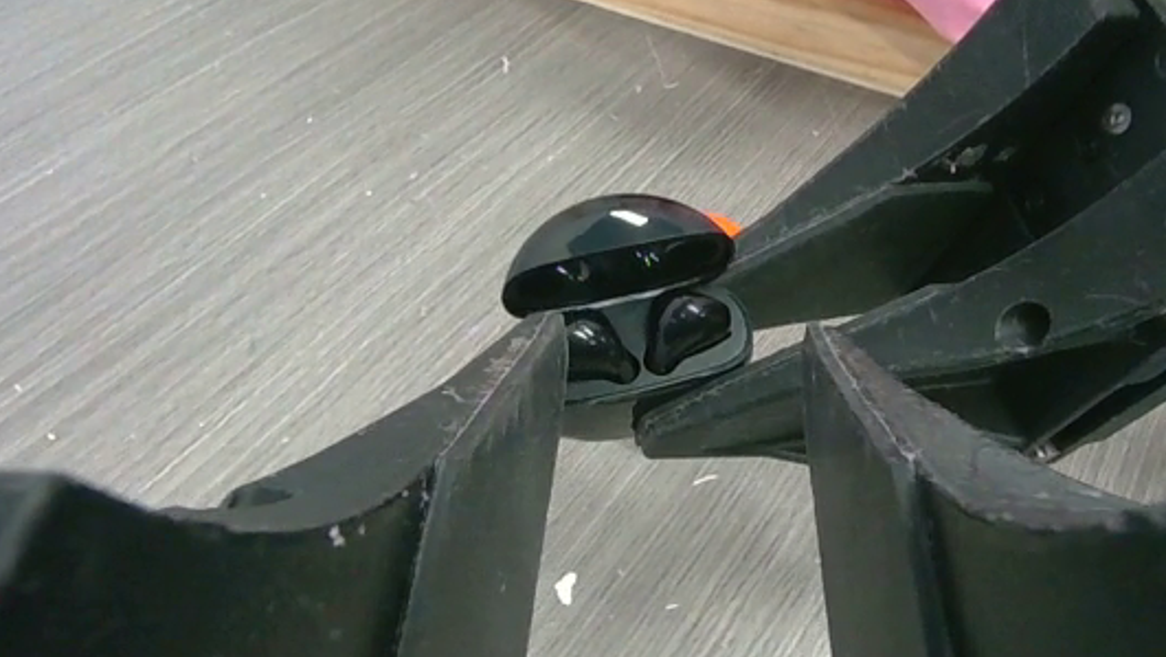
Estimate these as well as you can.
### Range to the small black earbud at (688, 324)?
169 millimetres

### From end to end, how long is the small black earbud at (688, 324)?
18 millimetres

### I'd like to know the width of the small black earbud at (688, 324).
13 millimetres

